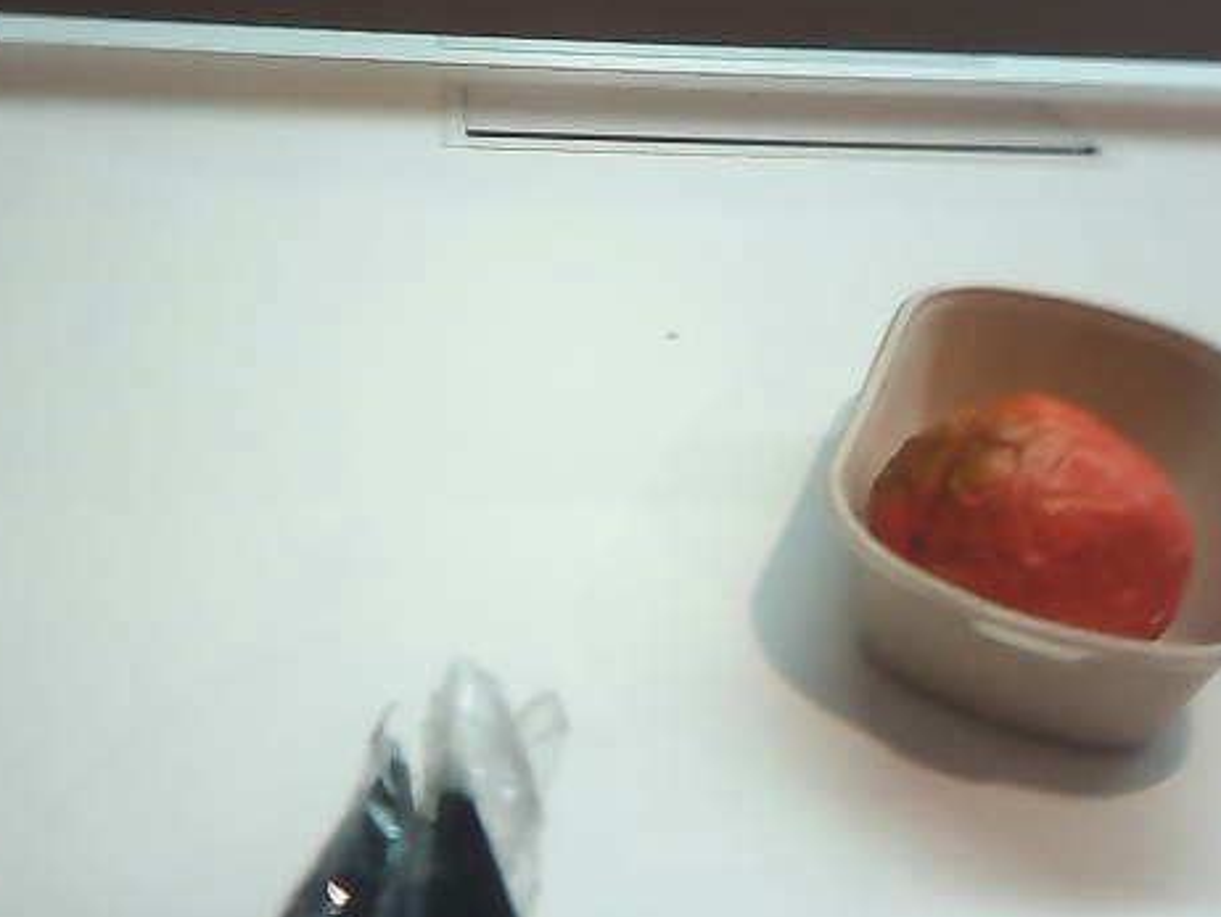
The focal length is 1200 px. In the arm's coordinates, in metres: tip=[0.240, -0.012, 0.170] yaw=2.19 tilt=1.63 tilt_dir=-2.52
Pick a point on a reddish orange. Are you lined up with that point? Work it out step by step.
Reddish orange: pixel (1024, 498)
Spot straight below the gripper: below the picture
Gap right in the picture: about 0.125 m
Gap up in the picture: about 0.172 m
Picture right, in the arm's axes = (cos(yaw), sin(yaw)) = (cos(2.19), sin(2.19)) = (-0.580, 0.814)
Picture up, in the arm's axes = (-sin(yaw), cos(yaw)) = (-0.814, -0.580)
Move = gap right * picture right + gap up * picture up = 0.125 * (-0.580, 0.814) + 0.172 * (-0.814, -0.580) = (-0.213, 0.002) m
Target = tip + move = (0.240, -0.012) + (-0.213, 0.002) = (0.027, -0.010) m
Distance to move = sqrt((-0.213)^2 + 0.002^2) = 0.213 m
Lined up (within 0.02 m)? 0.213 >= 0.02, so no
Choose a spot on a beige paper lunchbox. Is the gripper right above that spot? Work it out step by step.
Beige paper lunchbox: pixel (965, 344)
Spot straight below the gripper: below the picture
Gap right in the picture: about 0.161 m
Gap up in the picture: about 0.314 m
Picture right, in the arm's axes = (cos(yaw), sin(yaw)) = (cos(2.19), sin(2.19)) = (-0.580, 0.814)
Picture up, in the arm's axes = (-sin(yaw), cos(yaw)) = (-0.814, -0.580)
Move = gap right * picture right + gap up * picture up = 0.161 * (-0.580, 0.814) + 0.314 * (-0.814, -0.580) = (-0.349, -0.051) m
Target = tip + move = (0.240, -0.012) + (-0.349, -0.051) = (-0.109, -0.063) m
Distance to move = sqrt((-0.349)^2 + (-0.051)^2) = 0.353 m
Lined up (within 0.02 m)? 0.353 >= 0.02, so no
